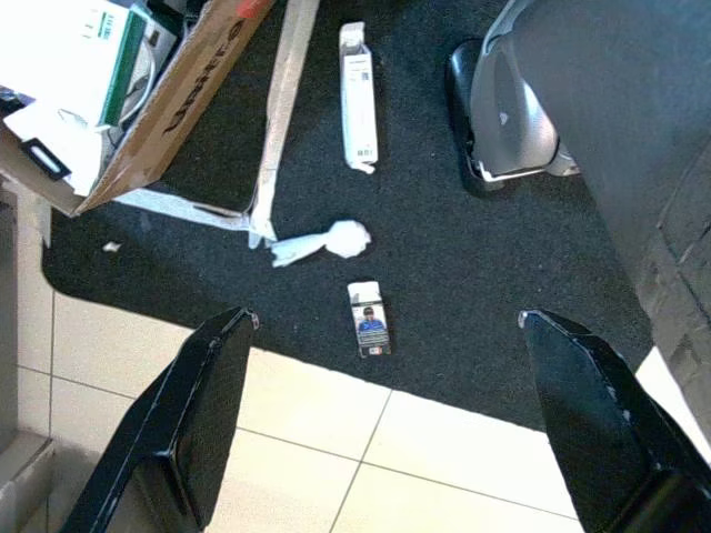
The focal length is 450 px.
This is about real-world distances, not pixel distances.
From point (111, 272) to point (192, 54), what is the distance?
421mm

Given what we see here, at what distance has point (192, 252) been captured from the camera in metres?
0.666

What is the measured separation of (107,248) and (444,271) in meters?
0.508

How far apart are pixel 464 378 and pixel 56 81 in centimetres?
66.2

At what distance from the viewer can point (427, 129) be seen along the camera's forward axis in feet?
1.890

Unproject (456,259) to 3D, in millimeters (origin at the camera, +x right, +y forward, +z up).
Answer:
(138, 645, 3)

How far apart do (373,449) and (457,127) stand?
1.906 feet

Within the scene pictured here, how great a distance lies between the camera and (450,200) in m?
0.611

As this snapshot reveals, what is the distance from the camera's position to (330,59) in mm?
546

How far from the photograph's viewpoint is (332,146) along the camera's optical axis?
58.9cm

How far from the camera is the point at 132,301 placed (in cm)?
71.0

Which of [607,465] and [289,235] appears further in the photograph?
[289,235]

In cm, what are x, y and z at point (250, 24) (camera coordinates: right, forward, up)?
(-12.2, 49.8, 26.4)

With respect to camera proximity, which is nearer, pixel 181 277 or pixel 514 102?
pixel 514 102

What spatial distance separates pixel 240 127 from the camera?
0.584 meters

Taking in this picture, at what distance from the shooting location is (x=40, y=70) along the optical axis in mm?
420

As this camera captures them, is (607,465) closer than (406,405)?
Yes

